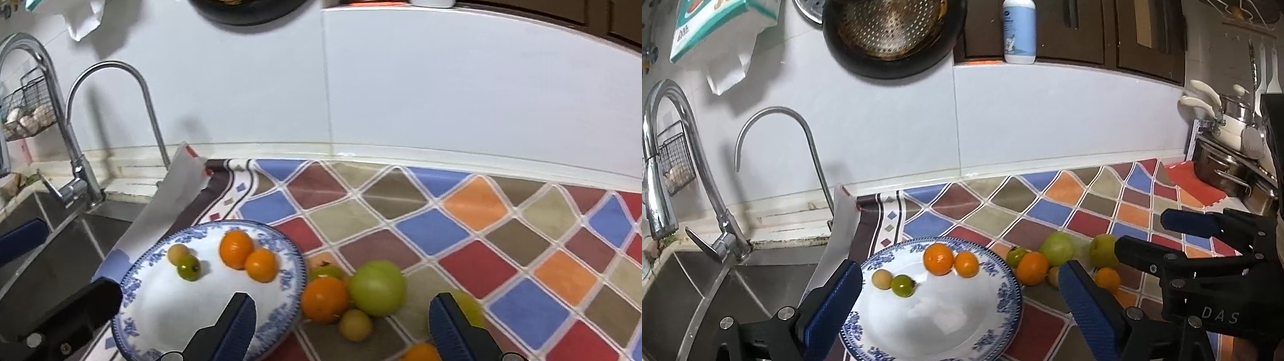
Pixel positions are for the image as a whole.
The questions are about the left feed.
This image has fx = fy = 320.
[INFO] width across the big green apple at <377, 287>: 0.05 m.
[INFO] width across the small yellow-green fruit at <354, 324>: 0.03 m.
[INFO] width across the orange at <324, 300>: 0.04 m.
[INFO] the orange at <324, 300> range from camera: 0.25 m.
